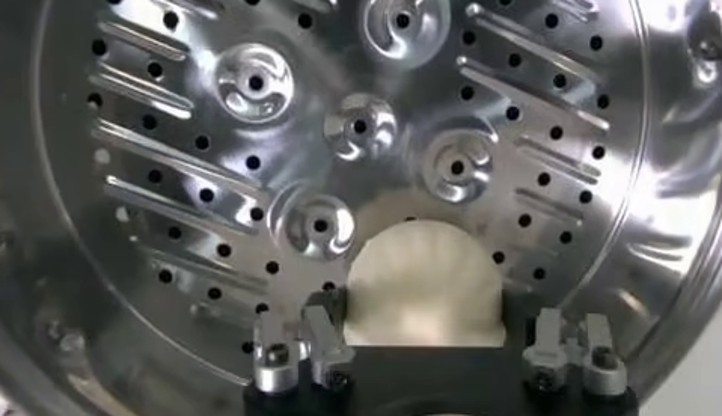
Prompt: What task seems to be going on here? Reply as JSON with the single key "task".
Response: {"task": "moving a pale bun into or out of a metal steamer"}

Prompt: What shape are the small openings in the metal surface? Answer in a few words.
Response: Small and round

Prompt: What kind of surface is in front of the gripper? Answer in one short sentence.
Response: It is a shiny, round metal steamer tray with many holes and raised ridges.

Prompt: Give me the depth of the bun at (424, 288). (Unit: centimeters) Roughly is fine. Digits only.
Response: 23

